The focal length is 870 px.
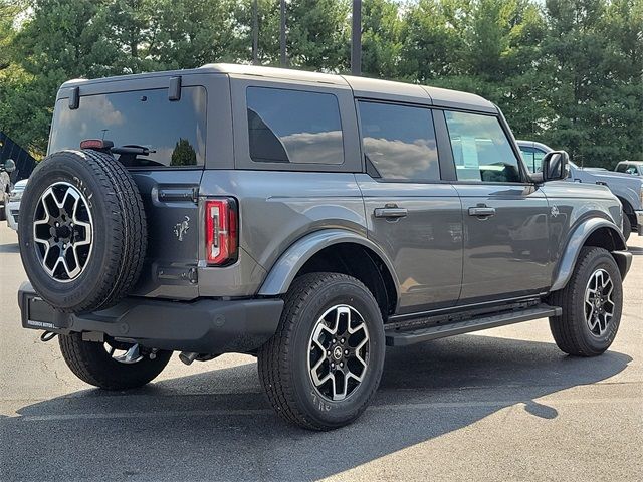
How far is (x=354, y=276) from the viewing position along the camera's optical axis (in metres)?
5.27

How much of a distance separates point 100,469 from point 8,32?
4195 centimetres

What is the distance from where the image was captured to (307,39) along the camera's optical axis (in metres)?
35.2

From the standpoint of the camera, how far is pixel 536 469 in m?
4.12

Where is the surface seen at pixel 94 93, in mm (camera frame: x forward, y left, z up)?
(5207, 1350, 877)

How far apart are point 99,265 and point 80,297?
21 centimetres

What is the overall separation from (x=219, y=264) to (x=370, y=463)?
4.00 ft

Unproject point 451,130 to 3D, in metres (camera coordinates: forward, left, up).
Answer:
(5.92, -0.88, 0.75)

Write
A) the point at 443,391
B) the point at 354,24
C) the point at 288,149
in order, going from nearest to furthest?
1. the point at 288,149
2. the point at 443,391
3. the point at 354,24

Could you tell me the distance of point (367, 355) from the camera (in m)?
4.95

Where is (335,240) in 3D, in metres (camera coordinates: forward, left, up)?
(4.75, -0.07, 0.00)

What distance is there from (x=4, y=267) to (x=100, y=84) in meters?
7.59

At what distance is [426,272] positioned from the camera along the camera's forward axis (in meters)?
5.40

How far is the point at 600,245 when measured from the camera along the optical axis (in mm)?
7125

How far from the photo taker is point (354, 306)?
486cm

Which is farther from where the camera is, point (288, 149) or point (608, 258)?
point (608, 258)

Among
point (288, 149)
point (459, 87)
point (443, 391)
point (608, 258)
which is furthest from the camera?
point (459, 87)

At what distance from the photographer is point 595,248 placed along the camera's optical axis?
269 inches

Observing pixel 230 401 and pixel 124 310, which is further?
pixel 230 401

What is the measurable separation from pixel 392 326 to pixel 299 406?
1077mm

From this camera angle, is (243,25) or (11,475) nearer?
(11,475)

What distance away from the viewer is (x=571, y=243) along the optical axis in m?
6.53

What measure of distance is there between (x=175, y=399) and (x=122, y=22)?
33.2 m
